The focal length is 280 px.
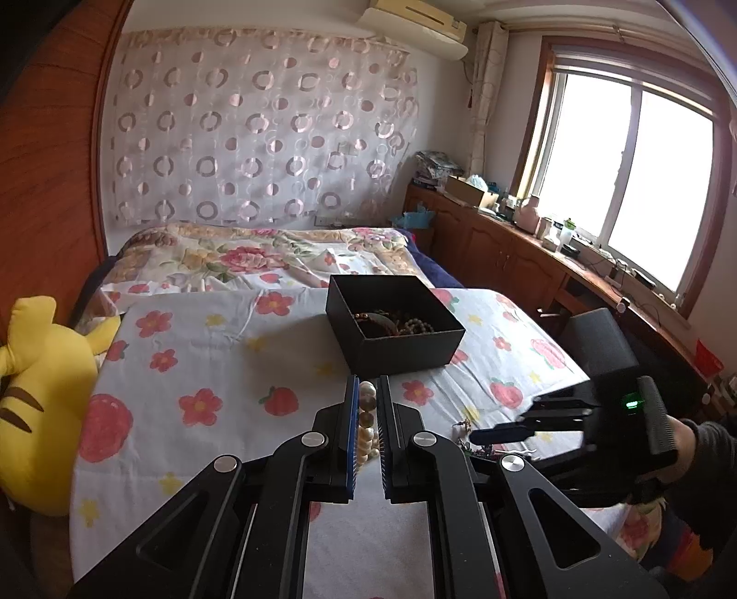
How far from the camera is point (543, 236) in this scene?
144.4 cm

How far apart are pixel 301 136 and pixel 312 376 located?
192.6 centimetres

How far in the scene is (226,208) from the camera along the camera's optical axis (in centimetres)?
173.3

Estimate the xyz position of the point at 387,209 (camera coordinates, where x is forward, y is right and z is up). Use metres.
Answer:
(2.258, 0.162, 0.866)

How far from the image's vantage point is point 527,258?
135.5 cm

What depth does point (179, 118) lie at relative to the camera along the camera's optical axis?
1.199m

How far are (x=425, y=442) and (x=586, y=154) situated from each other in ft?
7.213

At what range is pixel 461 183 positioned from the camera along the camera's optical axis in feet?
5.711

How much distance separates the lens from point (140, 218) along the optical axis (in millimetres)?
1441

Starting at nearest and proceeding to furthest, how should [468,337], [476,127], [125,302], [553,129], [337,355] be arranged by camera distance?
[337,355] < [468,337] < [125,302] < [553,129] < [476,127]

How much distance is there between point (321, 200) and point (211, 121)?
3.405ft

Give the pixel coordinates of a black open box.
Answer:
[392, 330]

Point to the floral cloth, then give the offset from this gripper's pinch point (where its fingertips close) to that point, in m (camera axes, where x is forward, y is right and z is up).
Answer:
(207, 364), offset (0.133, -0.169, -0.019)

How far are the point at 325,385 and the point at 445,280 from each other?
1.024 metres

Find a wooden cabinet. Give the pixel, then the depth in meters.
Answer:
[530, 258], 1.336 meters

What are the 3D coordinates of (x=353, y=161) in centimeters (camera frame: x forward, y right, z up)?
(190.2, -11.0, 113.5)

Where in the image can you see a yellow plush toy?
(42, 406)

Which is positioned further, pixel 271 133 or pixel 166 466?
pixel 271 133

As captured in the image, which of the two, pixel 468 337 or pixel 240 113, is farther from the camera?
pixel 240 113

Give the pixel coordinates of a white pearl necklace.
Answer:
(367, 417)

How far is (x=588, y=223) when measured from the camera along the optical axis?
54.62 inches

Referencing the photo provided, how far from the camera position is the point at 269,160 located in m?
1.669
